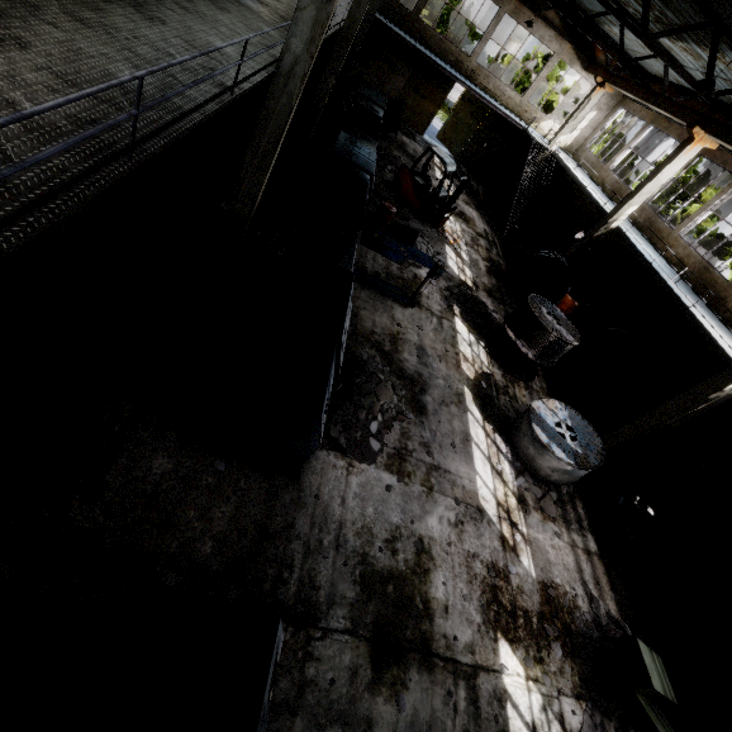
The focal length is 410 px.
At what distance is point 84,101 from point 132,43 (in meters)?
1.86

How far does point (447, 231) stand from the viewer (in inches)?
708

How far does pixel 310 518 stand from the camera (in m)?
6.57

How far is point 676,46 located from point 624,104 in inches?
361

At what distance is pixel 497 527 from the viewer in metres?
8.57

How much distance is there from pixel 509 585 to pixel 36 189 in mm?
8899

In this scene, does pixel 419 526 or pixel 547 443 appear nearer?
pixel 419 526

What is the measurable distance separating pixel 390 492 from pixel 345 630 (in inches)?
95.8

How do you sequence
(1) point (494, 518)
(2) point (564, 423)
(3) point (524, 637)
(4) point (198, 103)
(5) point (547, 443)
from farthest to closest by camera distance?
1. (2) point (564, 423)
2. (5) point (547, 443)
3. (1) point (494, 518)
4. (3) point (524, 637)
5. (4) point (198, 103)

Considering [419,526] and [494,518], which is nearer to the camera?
[419,526]

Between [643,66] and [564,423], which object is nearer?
[564,423]

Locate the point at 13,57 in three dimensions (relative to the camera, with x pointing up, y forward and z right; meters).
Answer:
(2.57, 3.23, -2.94)

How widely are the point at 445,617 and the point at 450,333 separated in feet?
25.6

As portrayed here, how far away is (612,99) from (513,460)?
26.2 m

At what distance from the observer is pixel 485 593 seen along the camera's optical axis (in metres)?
7.44

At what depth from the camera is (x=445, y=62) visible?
23929 millimetres

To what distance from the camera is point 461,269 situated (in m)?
16.2

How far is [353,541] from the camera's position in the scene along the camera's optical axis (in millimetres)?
6725

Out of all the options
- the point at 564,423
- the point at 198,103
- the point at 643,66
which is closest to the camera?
the point at 198,103

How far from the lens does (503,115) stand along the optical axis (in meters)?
23.6

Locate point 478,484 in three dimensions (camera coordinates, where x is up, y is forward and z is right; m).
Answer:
(-2.60, 9.07, 2.47)

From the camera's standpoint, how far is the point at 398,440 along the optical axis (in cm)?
863

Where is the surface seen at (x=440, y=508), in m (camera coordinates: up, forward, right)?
(-2.79, 8.09, 1.45)
